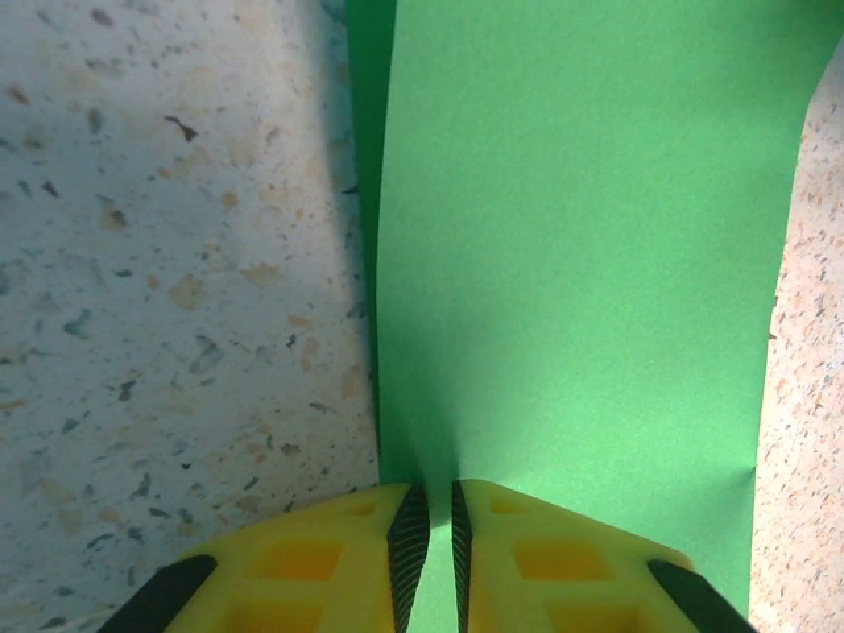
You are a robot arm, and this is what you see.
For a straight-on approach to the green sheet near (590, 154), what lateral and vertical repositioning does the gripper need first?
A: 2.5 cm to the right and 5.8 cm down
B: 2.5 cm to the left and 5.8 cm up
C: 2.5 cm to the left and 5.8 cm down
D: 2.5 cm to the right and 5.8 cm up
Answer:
D
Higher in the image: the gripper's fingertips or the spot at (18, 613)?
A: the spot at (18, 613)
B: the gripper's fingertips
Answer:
B
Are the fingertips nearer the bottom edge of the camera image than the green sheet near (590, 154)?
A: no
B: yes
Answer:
B
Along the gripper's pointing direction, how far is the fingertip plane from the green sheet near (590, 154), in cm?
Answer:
1.8 cm
